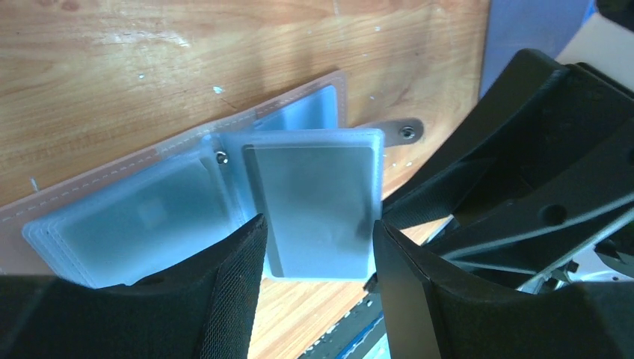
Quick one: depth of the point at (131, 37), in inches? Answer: Its depth is about 4.0 inches.
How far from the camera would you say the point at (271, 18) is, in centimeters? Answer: 13.3 centimeters from the camera.
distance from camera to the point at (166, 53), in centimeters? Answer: Approximately 11.0 centimeters.
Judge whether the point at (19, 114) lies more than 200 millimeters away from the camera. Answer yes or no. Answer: no
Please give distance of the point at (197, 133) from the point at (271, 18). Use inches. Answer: My estimate is 2.2 inches.
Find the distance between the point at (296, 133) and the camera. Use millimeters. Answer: Approximately 128 millimeters.
